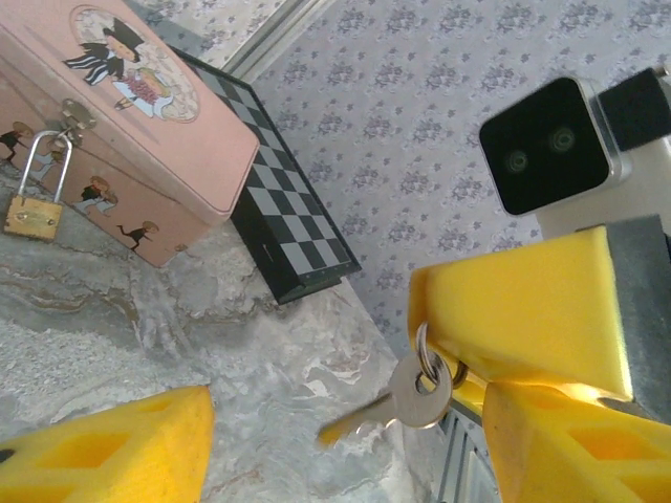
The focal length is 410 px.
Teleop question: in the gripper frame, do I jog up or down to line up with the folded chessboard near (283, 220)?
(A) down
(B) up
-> A
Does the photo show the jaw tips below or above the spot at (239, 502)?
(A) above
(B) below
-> A
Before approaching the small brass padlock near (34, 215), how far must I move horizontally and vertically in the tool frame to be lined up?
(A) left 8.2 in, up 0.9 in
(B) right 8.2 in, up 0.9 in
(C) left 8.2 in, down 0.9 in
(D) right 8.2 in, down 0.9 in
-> C
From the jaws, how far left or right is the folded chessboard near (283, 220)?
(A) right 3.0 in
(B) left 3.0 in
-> B
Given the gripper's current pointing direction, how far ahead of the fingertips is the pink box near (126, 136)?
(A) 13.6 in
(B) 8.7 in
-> B
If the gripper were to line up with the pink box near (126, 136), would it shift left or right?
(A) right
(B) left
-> B
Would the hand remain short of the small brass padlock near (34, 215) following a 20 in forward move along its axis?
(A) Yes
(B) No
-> B
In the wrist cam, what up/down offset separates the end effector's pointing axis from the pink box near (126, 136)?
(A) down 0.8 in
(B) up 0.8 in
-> B
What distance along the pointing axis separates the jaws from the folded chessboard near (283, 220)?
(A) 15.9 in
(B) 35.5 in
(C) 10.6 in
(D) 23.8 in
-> A
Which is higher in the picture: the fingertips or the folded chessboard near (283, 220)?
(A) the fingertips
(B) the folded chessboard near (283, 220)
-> B
